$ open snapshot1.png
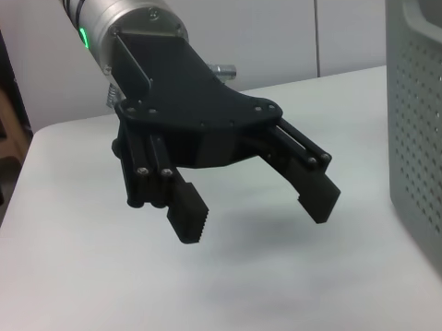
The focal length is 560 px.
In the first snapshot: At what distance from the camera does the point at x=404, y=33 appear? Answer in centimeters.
Close to 33.2 cm.
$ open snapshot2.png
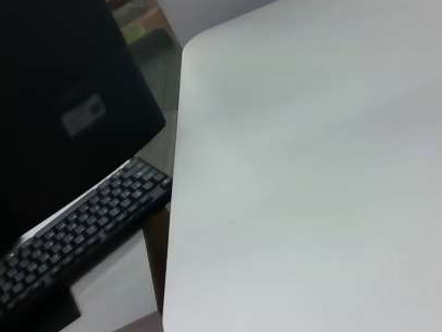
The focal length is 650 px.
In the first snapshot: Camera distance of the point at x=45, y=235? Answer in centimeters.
Somewhere near 46.6 cm.
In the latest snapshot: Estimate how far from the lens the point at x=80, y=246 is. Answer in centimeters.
82.6 cm.
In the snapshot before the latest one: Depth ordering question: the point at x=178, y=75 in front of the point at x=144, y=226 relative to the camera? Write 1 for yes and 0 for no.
1
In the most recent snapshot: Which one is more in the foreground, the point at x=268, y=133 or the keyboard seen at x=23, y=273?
The closer one is the point at x=268, y=133.
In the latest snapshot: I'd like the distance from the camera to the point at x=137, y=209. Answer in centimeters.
Around 83.2 cm.
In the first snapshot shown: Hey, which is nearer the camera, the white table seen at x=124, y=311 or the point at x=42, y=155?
The white table seen at x=124, y=311 is closer.
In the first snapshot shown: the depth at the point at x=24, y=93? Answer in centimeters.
73.7 cm from the camera.
